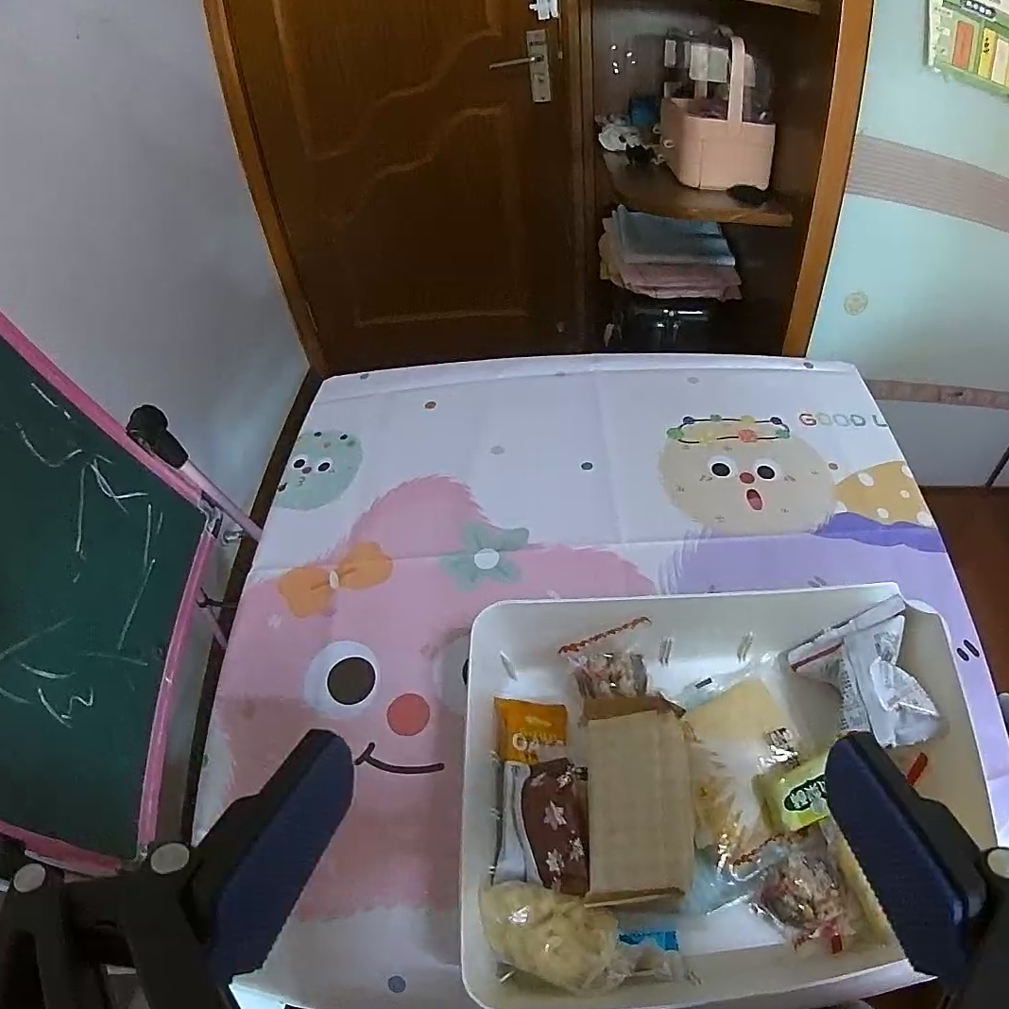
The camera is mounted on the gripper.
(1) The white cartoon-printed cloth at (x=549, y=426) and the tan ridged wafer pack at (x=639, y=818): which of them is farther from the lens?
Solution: The white cartoon-printed cloth is more distant.
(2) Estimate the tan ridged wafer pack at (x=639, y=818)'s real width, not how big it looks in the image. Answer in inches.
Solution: About 2.4 inches.
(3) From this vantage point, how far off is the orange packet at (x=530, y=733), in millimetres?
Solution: About 370 millimetres from the camera.
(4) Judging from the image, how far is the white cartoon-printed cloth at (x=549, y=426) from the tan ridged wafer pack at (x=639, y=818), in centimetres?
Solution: Roughly 39.9 centimetres.
